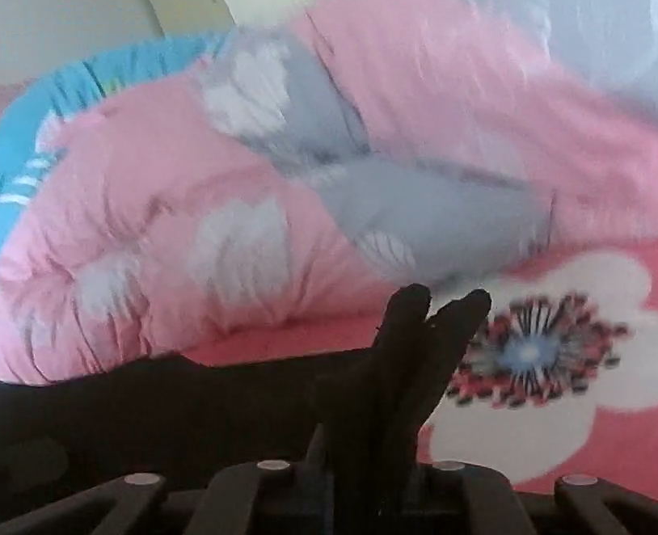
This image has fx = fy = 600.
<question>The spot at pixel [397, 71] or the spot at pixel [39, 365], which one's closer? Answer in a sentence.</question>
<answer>That's the spot at pixel [397, 71].</answer>
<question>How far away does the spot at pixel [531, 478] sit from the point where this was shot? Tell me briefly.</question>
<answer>About 296 mm.</answer>
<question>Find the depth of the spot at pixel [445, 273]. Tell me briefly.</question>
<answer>About 494 mm.</answer>
